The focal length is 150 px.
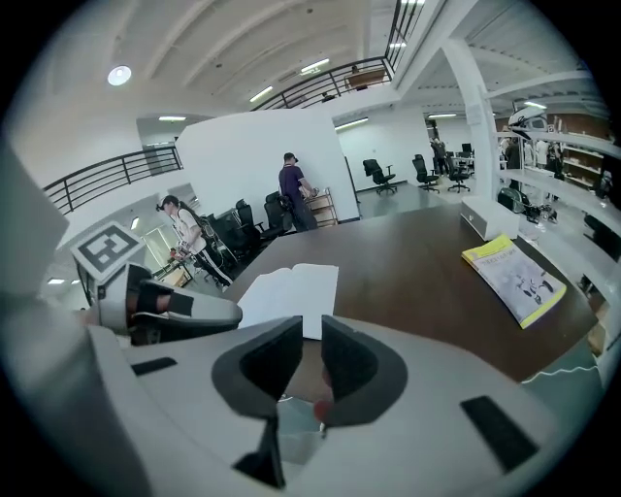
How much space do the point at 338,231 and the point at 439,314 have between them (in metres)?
0.602

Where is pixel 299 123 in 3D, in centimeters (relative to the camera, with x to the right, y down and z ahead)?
(-20.5, -217.9, 215.4)

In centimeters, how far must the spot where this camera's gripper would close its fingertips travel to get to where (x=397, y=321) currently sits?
27.1

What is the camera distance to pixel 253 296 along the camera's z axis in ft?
1.646

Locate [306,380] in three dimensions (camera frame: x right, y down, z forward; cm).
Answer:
(-0.9, 25.7, 22.3)

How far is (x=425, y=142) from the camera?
130.61 inches

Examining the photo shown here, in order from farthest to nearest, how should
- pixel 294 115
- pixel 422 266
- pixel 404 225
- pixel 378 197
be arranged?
pixel 378 197 → pixel 294 115 → pixel 404 225 → pixel 422 266

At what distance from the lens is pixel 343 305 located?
1.179 feet

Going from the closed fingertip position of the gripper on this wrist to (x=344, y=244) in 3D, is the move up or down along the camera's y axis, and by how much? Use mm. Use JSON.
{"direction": "up", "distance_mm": 62}

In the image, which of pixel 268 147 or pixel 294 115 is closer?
pixel 294 115

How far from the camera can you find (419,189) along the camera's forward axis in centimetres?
338.2

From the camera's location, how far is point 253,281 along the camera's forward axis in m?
0.617

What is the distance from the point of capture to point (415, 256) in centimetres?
40.6

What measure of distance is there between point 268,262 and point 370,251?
49.3cm

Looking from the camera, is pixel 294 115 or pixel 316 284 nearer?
pixel 316 284

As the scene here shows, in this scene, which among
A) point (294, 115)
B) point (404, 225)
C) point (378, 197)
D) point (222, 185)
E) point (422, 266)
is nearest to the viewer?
point (422, 266)

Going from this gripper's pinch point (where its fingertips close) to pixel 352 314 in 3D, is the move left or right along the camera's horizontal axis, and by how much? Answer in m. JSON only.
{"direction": "right", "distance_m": 0.108}

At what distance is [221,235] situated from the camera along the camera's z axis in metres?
2.566

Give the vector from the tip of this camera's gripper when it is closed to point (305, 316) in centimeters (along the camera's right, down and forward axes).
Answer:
(-0.7, 12.4, 23.9)

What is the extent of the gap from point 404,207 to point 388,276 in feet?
9.819

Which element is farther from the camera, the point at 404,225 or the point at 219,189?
the point at 219,189

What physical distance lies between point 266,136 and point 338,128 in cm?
282.9

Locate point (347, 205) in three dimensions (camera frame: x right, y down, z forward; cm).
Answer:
(68.9, -76.3, 262.9)

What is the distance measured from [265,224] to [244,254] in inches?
33.32

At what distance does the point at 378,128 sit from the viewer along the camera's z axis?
140.64 inches

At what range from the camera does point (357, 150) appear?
409.8 centimetres

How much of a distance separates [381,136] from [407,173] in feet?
4.654
